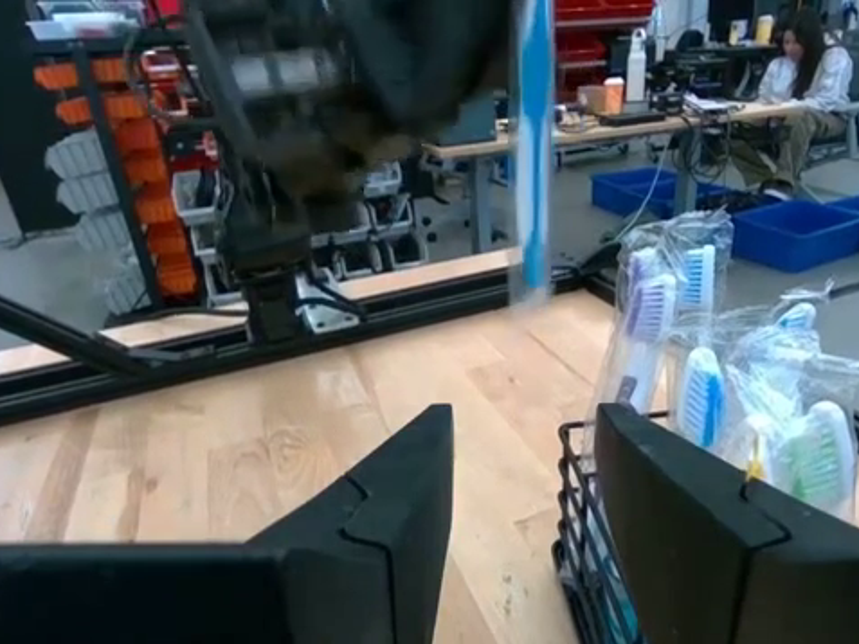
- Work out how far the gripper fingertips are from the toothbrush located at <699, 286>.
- The fingertips are 7.2 inches from the toothbrush located at <699, 286>.
